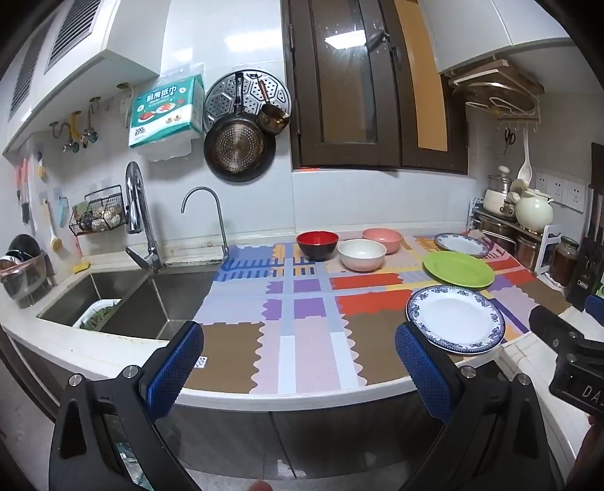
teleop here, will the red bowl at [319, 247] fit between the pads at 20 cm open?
yes
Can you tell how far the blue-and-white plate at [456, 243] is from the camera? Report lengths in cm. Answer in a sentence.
From where the picture was taken, the blue-and-white plate at [456, 243] is about 69.9 cm away.
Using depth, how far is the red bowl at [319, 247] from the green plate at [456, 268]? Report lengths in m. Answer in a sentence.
The green plate at [456, 268] lies at a distance from the red bowl at [319, 247] of about 0.387 m.
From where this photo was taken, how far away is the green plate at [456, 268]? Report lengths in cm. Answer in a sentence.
Looking through the camera, the green plate at [456, 268] is about 53.2 cm away.
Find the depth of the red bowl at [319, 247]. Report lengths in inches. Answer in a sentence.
The red bowl at [319, 247] has a depth from the camera of 23.4 in.
